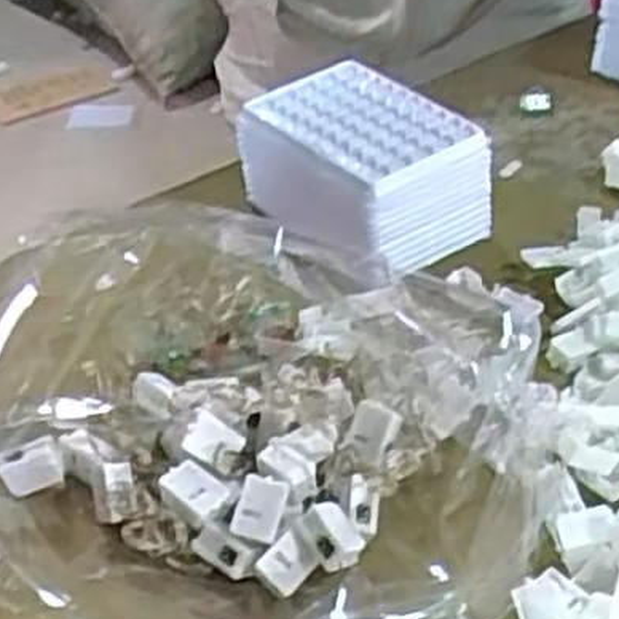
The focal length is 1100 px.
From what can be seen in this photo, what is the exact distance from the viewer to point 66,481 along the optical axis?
0.508 metres

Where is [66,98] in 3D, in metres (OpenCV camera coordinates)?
(-0.448, -0.389, 2.077)

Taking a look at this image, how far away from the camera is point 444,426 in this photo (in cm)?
49.5

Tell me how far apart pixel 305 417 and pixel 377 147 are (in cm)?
17.7

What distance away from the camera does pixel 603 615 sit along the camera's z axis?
0.397 m

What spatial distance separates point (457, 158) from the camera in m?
0.602

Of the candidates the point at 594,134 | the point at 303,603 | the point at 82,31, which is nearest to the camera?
the point at 303,603

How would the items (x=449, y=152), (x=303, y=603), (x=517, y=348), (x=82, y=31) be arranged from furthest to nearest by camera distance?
(x=82, y=31), (x=449, y=152), (x=517, y=348), (x=303, y=603)

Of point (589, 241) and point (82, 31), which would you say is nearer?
point (589, 241)

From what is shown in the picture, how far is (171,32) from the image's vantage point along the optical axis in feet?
6.752

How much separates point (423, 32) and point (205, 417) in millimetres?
1494

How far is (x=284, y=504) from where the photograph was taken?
1.494 ft

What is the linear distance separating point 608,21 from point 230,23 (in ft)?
3.942

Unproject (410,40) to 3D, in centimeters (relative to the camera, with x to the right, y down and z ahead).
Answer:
(17.1, -45.0, 186.3)

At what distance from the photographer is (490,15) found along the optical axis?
1.903 m

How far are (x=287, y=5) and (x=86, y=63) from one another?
0.520m

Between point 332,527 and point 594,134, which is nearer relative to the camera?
point 332,527

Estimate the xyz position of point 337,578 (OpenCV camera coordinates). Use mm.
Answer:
(11, 110, 443)

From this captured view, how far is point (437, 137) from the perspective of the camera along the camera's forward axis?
602 mm

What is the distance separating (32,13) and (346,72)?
163.3 cm

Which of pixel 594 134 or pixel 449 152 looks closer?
pixel 449 152

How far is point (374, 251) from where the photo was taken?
586 mm

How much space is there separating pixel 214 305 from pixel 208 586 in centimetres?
15.8
